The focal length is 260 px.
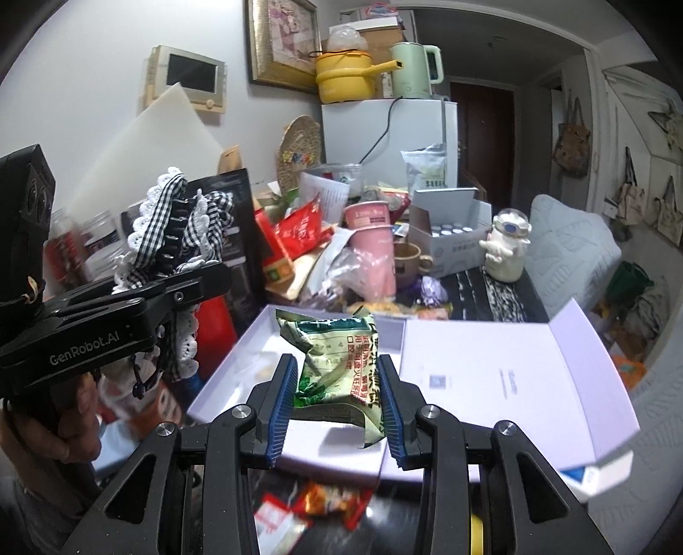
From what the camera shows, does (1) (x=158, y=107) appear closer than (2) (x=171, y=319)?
No

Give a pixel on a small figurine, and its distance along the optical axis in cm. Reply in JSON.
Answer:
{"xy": [508, 243], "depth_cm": 46.9}

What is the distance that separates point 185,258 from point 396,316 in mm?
301

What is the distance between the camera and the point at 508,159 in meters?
2.70

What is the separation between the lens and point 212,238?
0.507 ft

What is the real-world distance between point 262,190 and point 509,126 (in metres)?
3.61

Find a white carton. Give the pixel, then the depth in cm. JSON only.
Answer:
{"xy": [453, 231], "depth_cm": 55.5}

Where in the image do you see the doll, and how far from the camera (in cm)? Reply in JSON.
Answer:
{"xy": [161, 219], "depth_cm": 12.2}

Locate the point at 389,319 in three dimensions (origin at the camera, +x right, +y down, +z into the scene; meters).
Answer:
(0.077, 0.041, 0.370)

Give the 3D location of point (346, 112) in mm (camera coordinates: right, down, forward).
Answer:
(41, -669, 823)

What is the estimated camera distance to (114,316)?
0.07 m

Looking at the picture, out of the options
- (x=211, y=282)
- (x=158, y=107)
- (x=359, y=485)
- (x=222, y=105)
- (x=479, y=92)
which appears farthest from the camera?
(x=479, y=92)

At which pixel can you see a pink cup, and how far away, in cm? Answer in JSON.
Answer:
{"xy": [372, 248], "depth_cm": 43.4}

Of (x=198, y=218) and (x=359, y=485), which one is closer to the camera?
(x=198, y=218)

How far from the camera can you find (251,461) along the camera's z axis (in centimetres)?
6.3

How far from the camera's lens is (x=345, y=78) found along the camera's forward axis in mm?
711

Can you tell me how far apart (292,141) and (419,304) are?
480mm

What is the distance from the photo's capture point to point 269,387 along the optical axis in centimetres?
9.2

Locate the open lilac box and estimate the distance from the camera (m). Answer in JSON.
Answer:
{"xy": [231, 367], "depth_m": 0.330}

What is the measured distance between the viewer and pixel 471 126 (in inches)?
105.95

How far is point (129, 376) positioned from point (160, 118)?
0.52 metres

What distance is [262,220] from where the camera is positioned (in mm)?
387

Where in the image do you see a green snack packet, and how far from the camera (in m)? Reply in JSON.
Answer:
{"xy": [337, 359], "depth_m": 0.111}
